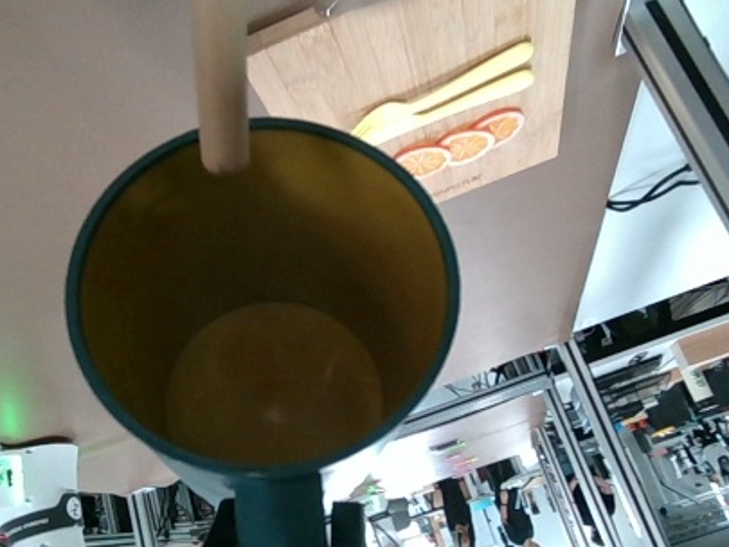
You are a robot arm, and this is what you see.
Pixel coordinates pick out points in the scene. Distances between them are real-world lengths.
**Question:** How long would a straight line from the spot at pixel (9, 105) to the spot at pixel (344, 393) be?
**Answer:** Approximately 367 millimeters

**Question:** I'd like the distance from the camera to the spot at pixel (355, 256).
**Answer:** Approximately 182 millimeters

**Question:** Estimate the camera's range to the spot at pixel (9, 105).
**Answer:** Approximately 449 millimeters

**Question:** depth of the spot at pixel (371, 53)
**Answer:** Approximately 500 millimeters

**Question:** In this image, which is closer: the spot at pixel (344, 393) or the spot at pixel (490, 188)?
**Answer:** The spot at pixel (344, 393)

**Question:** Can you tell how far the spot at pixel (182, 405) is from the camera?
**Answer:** Approximately 189 millimeters

